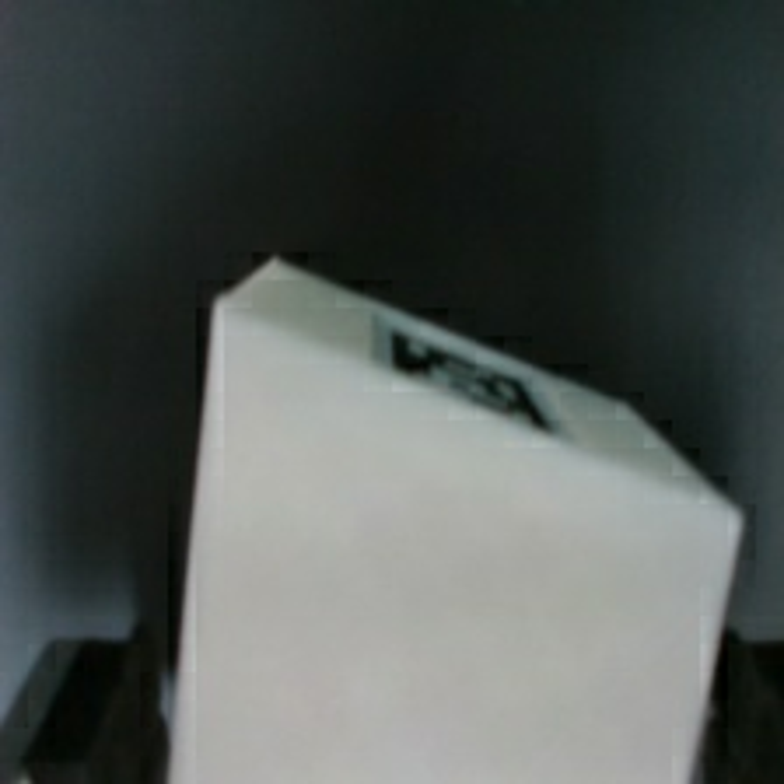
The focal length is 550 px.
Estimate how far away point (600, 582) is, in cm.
6.4
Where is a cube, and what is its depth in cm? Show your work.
Pixel: (421, 526)
Endpoints: (195, 518), (731, 571)
Apparent size = √((731 - 195)² + (571 - 518)²) = 539 px
Actual size ≈ 6.1 cm
Distance = focal length × actual size / apparent size = 550 × 6.1 / 539 = 6.2 cm
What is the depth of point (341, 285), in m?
0.089
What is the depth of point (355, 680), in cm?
6.5
